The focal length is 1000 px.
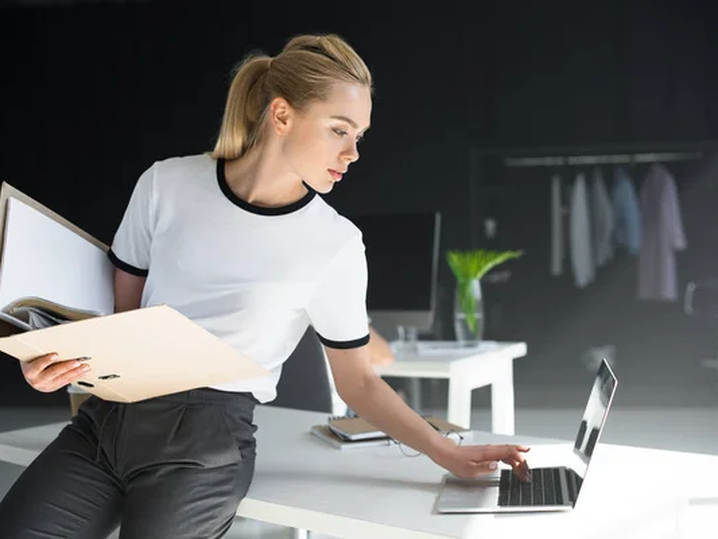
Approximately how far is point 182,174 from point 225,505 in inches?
23.8

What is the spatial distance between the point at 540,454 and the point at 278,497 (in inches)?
21.0

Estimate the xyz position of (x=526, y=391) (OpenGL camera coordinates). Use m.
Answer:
(1.15, -0.84, -6.86)

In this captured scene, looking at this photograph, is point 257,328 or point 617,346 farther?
point 617,346

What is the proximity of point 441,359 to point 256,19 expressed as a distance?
16.7 feet

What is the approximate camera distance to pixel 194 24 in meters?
7.60

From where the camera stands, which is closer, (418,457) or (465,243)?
(418,457)

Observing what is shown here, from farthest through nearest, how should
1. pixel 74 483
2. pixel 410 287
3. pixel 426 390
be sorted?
1. pixel 426 390
2. pixel 410 287
3. pixel 74 483

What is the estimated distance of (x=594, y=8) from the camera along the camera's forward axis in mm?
7443

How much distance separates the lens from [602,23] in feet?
24.4

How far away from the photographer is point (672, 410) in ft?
19.0

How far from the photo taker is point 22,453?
6.16 feet

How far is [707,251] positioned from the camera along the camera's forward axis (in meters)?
7.46

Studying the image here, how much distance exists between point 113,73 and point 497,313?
11.4 feet

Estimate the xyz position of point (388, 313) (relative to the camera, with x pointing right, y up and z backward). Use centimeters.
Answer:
(10, -15, -333)

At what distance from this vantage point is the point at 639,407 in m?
5.89

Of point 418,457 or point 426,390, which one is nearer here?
point 418,457

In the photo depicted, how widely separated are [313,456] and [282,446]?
0.11 metres

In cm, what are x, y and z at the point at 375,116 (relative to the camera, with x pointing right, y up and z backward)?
(12, 116, -756)

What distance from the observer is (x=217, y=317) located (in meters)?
1.70

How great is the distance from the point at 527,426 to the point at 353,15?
3628mm

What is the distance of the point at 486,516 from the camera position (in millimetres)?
1395

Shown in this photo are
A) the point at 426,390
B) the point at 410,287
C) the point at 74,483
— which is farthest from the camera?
the point at 426,390
